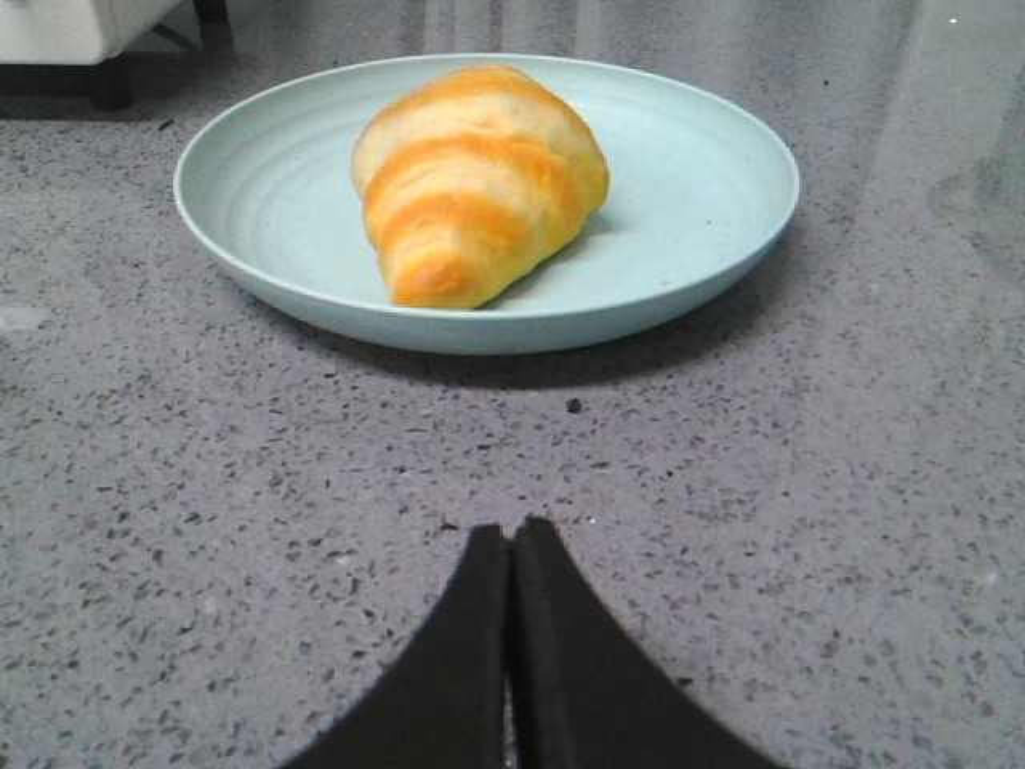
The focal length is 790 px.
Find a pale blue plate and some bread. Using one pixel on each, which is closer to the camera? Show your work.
Pale blue plate: at (702, 196), depth ≈ 29.1 cm
Bread: at (478, 172), depth ≈ 22.8 cm
Compare the depths: 22.8 < 29.1
Closer: bread
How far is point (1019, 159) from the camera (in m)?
0.335
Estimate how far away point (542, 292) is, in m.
0.243
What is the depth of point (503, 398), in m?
0.206
